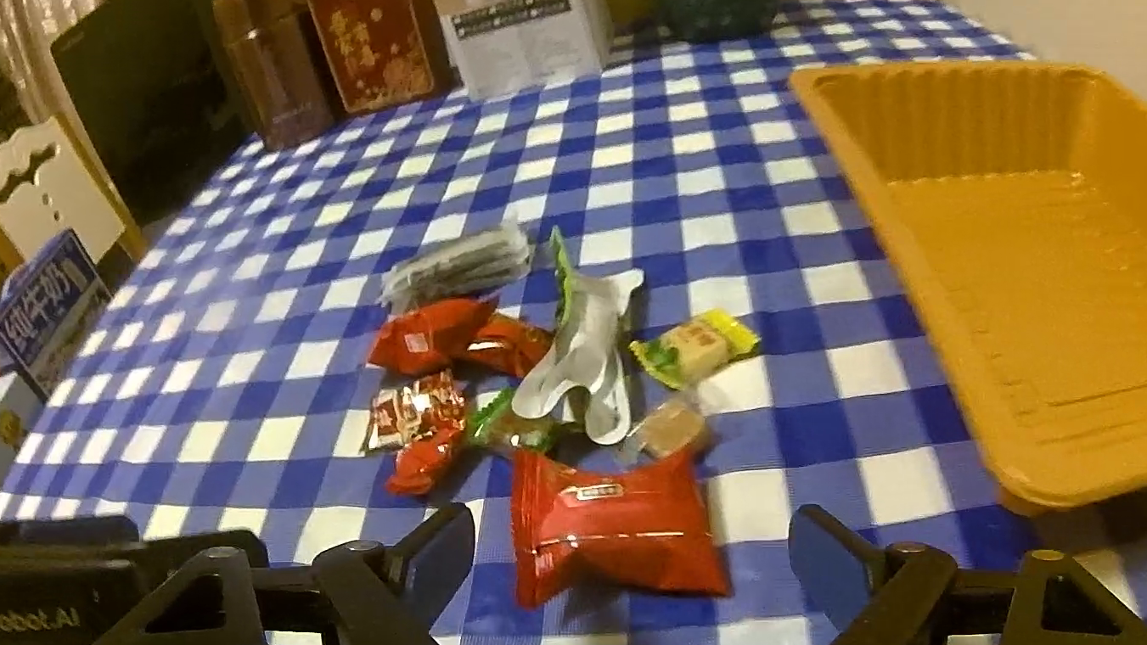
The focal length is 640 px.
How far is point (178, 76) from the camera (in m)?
0.687
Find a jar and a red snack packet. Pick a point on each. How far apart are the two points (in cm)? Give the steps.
Jar: at (261, 18), depth ≈ 50.3 cm
Red snack packet: at (634, 527), depth ≈ 18.6 cm
Difference in the image plane ≈ 55.5 cm
Depth difference = 50.3 - 18.6 = 31.7 cm
Total distance = sqrt(difference in the image plane^2 + depth difference^2) = sqrt(55.5^2 + 31.7^2) = 63.9 cm
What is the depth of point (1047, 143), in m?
0.311
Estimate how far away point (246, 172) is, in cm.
58.0
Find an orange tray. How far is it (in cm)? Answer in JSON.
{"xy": [1110, 298], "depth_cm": 24.1}
